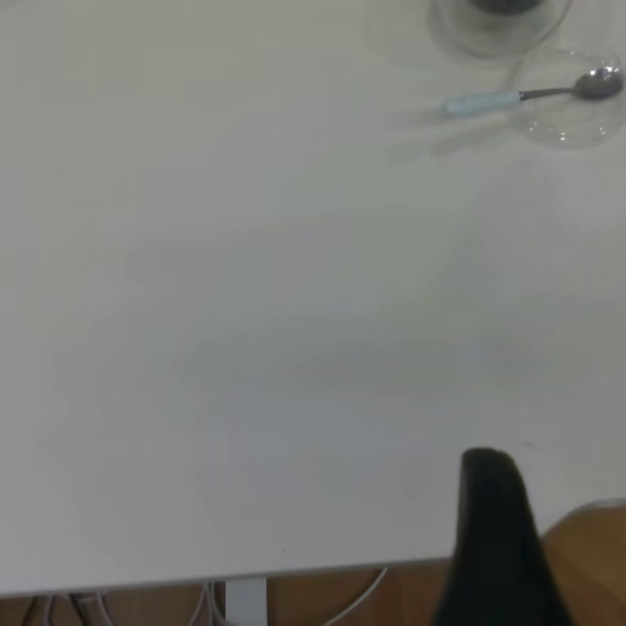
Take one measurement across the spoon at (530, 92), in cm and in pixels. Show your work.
Actual size: about 13.2 cm
Edge pixels: (442, 105), (624, 79)
Size in the image = sqrt((624 - 442)^2 + (105 - 79)^2) = 184 px
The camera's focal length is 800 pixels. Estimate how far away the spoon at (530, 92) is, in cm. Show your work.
Distance from the camera = focal length * actual size / size in the image = 800 * 13.2 / 184 = 57.4 cm
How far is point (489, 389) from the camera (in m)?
0.491
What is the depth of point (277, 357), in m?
0.507
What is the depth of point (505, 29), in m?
0.608
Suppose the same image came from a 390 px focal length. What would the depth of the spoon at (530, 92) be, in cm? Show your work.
Distance from the camera = focal length * actual size / size in the image = 390 * 13.2 / 184 = 28.0 cm
